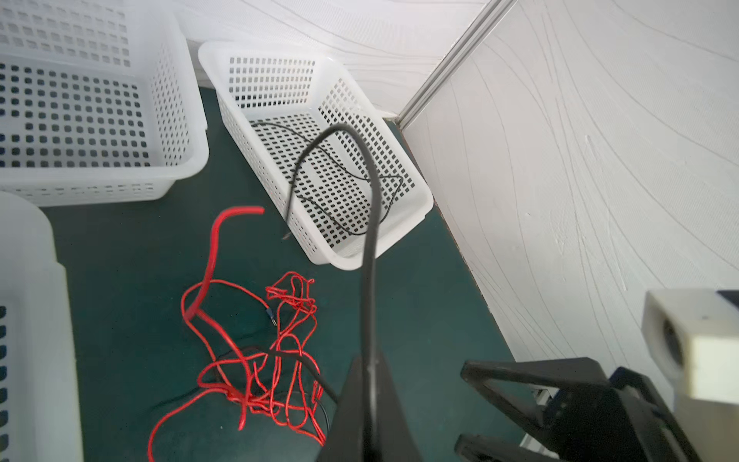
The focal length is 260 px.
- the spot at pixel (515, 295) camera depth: 23.8 in
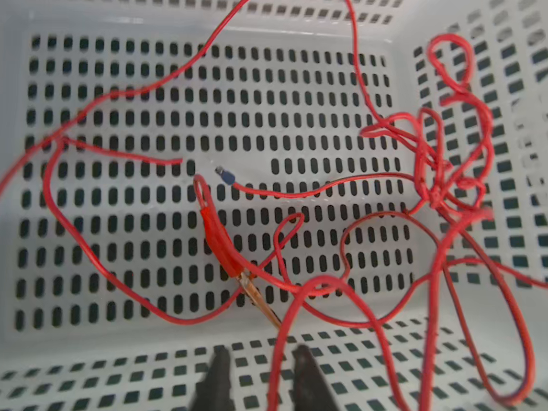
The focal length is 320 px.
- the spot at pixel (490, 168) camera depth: 7.8 in
